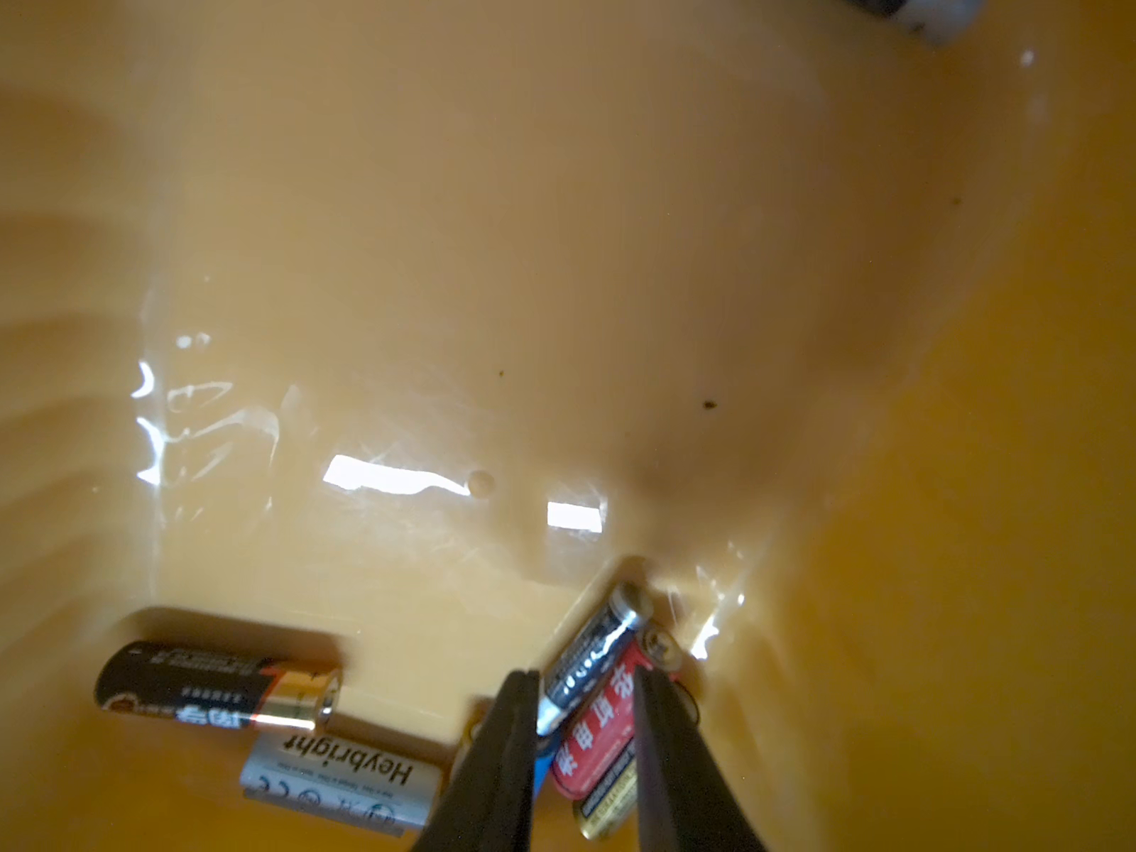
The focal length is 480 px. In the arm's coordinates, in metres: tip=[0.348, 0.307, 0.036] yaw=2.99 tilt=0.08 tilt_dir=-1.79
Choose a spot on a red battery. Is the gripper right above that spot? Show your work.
Red battery: at (596, 727)
Where the gripper would land: (580, 619)
Offset right in the image ≈ 0.004 m
Offset up in the image ≈ -0.026 m
Image right, in the arm's axes = (cos(yaw), sin(yaw)) = (cos(2.99), sin(2.99)) = (-0.989, 0.151)
Image up, in the arm's axes = (-sin(yaw), cos(yaw)) = (-0.151, -0.989)
Move = offset right × image right + offset up × image up = 0.004 × (-0.989, 0.151) + (-0.026) × (-0.151, -0.989) = (0.000, 0.026) m
Goal = tip + move = (0.348, 0.307) + (0.000, 0.026) = (0.348, 0.333) m
Length of the move = √(0.000² + 0.026²) = 0.026 m
Lined up (within 0.02 m)? 0.026 ≥ 0.02, so no
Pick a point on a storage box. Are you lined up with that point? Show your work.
Storage box: at (562, 295)
Where the gripper would land: (580, 619)
Offset right in the image ≈ -0.004 m
Offset up in the image ≈ 0.070 m
Image right, in the arm's axes = (cos(yaw), sin(yaw)) = (cos(2.99), sin(2.99)) = (-0.989, 0.151)
Image up, in the arm's axes = (-sin(yaw), cos(yaw)) = (-0.151, -0.989)
Move = offset right × image right + offset up × image up = -0.004 × (-0.989, 0.151) + 0.070 × (-0.151, -0.989) = (-0.007, -0.070) m
Goal = tip + move = (0.348, 0.307) + (-0.007, -0.070) = (0.341, 0.237) m
Length of the move = √((-0.007)² + (-0.070)²) = 0.070 m
Lined up (within 0.02 m)? 0.070 ≥ 0.02, so no
